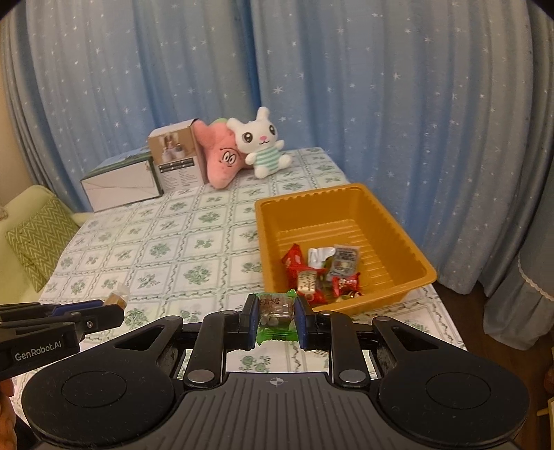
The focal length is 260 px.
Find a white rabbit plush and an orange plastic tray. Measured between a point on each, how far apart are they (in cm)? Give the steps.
White rabbit plush: pixel (256, 136), depth ~ 64.5 cm
Orange plastic tray: pixel (347, 214), depth ~ 50.0 cm
Difference across the image ~ 29.3 cm
Depth difference = 64.5 - 50.0 = 14.5 cm
Total distance = sqrt(difference across the image**2 + depth difference**2) = sqrt(29.3**2 + 14.5**2) = 32.7 cm
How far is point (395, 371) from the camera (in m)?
0.06
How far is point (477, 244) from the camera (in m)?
0.94
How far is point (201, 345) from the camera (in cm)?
7.2
